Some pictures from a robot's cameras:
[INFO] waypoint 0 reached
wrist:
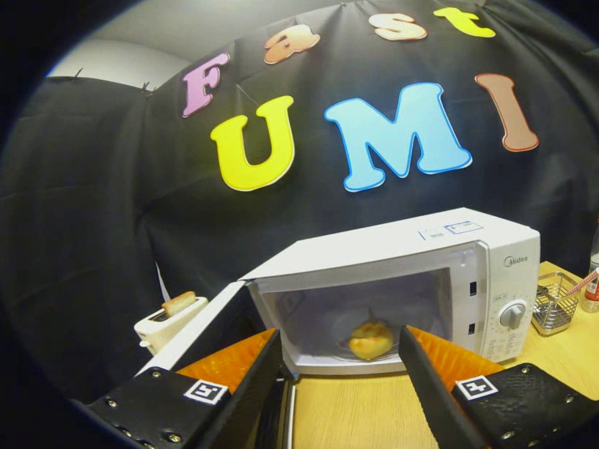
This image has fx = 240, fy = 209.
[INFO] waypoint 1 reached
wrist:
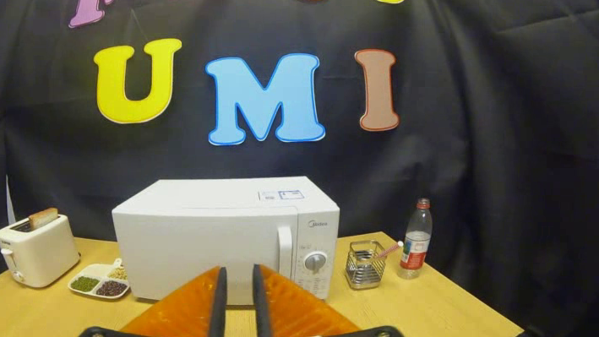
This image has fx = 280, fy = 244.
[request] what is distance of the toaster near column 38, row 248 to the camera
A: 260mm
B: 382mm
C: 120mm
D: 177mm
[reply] B: 382mm
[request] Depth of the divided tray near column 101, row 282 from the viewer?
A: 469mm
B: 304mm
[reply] A: 469mm
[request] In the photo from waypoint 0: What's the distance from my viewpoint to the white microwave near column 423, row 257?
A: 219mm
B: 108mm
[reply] A: 219mm
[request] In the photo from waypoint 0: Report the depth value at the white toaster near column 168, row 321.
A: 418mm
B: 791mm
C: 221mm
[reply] A: 418mm
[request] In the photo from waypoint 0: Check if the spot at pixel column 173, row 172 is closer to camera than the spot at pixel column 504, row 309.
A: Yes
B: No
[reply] B: No
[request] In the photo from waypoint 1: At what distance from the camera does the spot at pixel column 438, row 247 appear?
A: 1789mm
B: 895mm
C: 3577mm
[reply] B: 895mm
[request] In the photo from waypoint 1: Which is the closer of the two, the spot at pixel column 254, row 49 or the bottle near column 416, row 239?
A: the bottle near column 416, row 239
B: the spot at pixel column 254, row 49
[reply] A: the bottle near column 416, row 239
